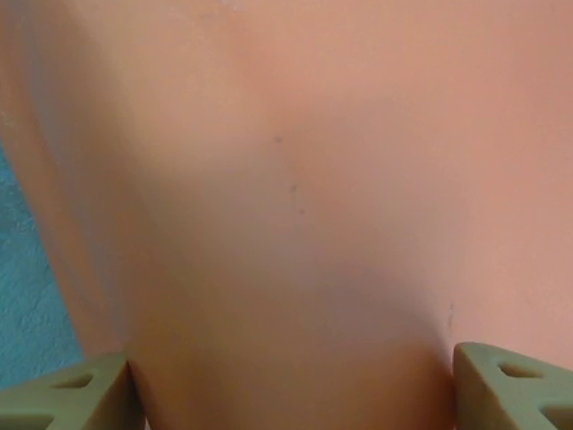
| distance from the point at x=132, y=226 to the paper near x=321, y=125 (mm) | 34 |
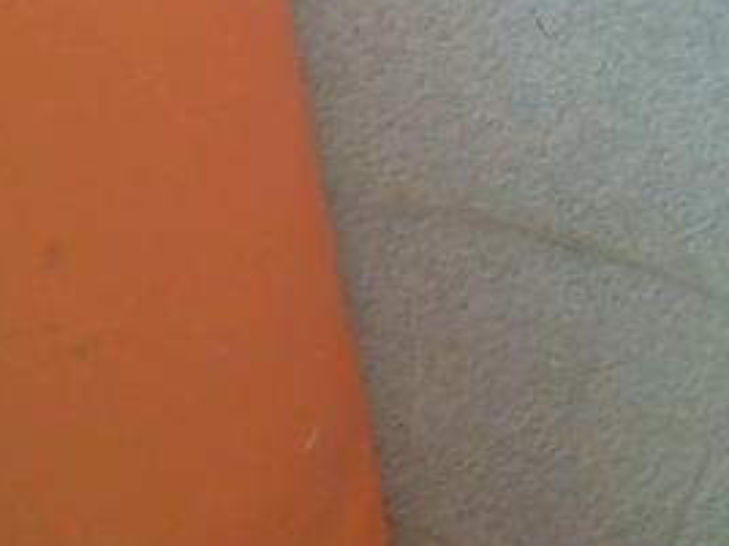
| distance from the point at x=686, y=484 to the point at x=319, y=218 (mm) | 40 |
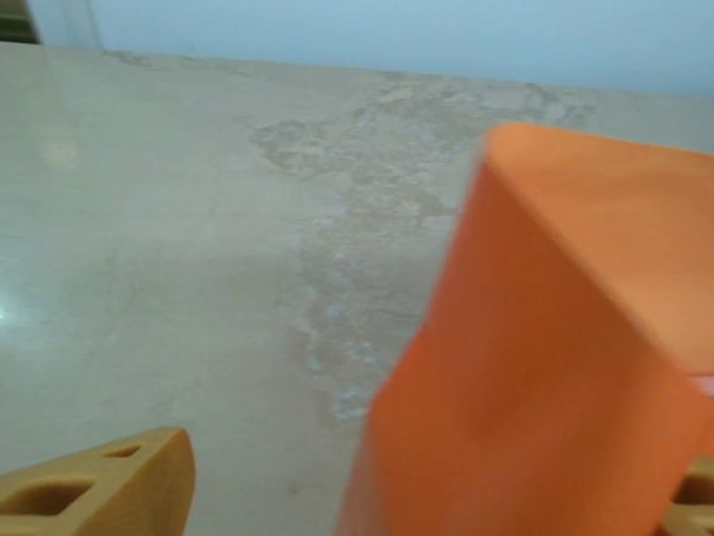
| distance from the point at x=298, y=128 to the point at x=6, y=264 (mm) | 250 |
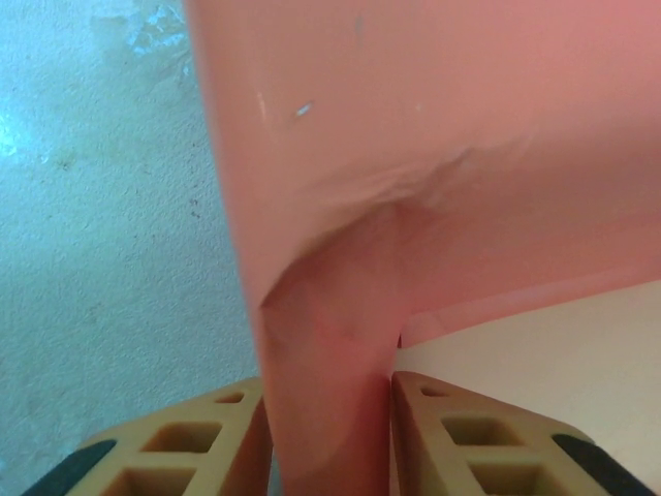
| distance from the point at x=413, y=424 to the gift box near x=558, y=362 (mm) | 62 |
